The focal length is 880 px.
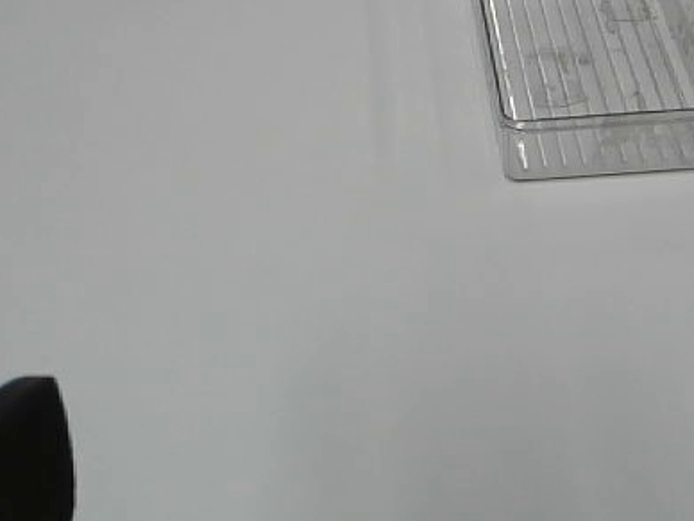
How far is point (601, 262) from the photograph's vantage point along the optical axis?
1.406ft

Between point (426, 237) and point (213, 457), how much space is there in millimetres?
148

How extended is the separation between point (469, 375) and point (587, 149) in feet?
0.458

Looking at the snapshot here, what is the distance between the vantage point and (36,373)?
415 mm

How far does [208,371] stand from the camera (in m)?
0.409

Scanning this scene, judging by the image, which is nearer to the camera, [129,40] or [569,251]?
[569,251]

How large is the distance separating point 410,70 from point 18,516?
1.454ft

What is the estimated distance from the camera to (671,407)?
378mm

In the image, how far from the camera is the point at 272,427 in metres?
0.389

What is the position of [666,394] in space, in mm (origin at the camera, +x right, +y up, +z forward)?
(140, -59, 382)

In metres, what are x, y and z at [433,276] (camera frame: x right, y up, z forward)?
(0.042, -0.008, 0.431)

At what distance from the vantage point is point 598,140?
0.444 meters

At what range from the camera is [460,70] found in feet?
1.709

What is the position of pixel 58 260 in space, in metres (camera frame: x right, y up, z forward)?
(-0.142, 0.001, 0.453)

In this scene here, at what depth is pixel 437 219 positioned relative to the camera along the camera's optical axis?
0.452m

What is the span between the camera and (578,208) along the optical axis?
0.451 meters

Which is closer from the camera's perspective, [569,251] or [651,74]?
[569,251]

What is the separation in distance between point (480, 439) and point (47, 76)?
33.9cm

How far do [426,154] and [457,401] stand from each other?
0.151 m

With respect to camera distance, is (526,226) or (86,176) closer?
(526,226)

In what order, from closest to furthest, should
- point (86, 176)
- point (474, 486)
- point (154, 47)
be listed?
1. point (474, 486)
2. point (86, 176)
3. point (154, 47)

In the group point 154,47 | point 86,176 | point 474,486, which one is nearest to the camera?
point 474,486
